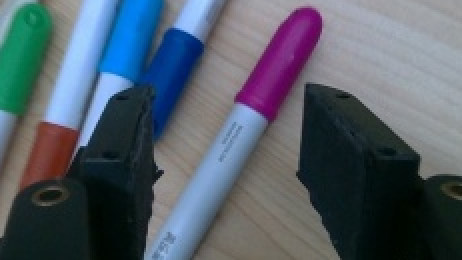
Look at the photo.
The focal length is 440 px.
<question>Trading the positions of the magenta-capped marker at (x=265, y=93) and the green marker at (x=5, y=101), which of them, the green marker at (x=5, y=101) or the magenta-capped marker at (x=265, y=93), moves to the right?</question>
<answer>the green marker</answer>
<question>To move the view from the blue marker at (x=185, y=39) over to the green marker at (x=5, y=101), should the frame pan right or left?</question>
<answer>left</answer>
<question>If a caption for this image read 'the magenta-capped marker at (x=265, y=93) is on the right, the blue marker at (x=185, y=39) is on the left', would the caption contain an error?</question>
<answer>no</answer>
